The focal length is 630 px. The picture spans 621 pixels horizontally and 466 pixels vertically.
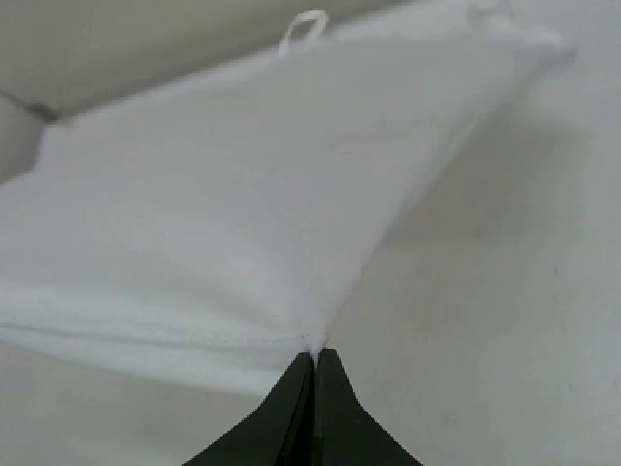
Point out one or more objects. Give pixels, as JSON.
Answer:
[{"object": "white garment", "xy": [170, 238]}]

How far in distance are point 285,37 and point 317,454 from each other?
0.640 m

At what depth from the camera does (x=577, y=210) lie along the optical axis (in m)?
0.435

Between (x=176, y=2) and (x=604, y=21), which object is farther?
(x=176, y=2)

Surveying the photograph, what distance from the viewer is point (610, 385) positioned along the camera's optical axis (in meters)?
0.376

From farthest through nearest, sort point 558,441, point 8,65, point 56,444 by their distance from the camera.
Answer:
1. point 8,65
2. point 56,444
3. point 558,441

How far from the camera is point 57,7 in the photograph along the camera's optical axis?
0.697m

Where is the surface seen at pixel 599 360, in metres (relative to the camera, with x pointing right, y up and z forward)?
(0.186, -0.082, 0.386)

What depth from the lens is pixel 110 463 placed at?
59.7 cm

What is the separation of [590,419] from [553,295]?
0.087 meters

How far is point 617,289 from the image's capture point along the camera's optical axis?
39.8cm

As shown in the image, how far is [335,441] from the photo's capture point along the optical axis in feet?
0.292

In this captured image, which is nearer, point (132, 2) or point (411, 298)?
point (411, 298)

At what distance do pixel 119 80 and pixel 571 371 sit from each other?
2.128ft

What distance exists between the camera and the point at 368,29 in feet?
2.050

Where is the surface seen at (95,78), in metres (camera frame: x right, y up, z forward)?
(-0.271, 0.194, 0.817)

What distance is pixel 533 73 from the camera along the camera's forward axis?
498mm

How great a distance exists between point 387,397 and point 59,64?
0.601 meters
